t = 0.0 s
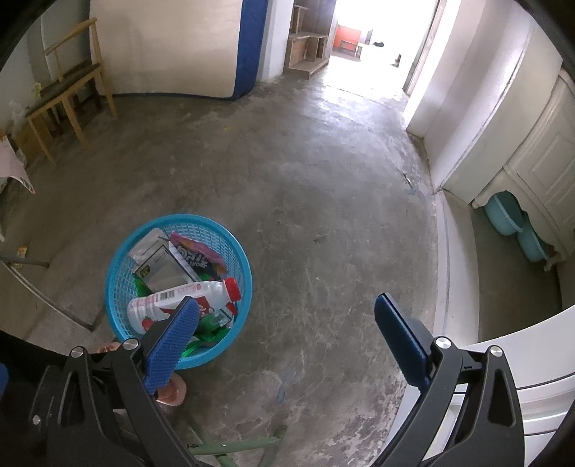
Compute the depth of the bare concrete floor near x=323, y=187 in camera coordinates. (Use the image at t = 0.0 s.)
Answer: Roughly 66.3 cm.
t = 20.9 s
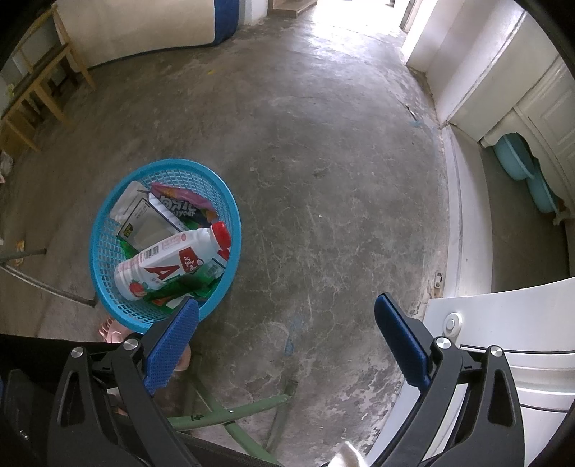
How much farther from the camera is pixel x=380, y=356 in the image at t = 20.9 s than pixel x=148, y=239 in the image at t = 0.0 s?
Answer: 7.9 cm.
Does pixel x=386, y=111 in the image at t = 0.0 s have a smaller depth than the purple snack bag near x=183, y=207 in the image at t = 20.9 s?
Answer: No.
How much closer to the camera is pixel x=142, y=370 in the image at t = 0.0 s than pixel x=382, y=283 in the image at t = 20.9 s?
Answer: 38.9 cm.
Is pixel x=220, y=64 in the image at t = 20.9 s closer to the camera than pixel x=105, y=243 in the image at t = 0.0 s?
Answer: No.
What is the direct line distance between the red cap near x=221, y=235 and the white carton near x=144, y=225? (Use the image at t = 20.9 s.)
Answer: Roughly 13.4 cm.
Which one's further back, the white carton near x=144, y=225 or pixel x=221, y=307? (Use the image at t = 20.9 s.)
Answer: Pixel x=221, y=307.
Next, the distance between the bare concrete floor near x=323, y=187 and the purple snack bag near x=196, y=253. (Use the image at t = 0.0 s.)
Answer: Roughly 43.8 cm.
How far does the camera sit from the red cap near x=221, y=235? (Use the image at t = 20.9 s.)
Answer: Roughly 28.5 cm.
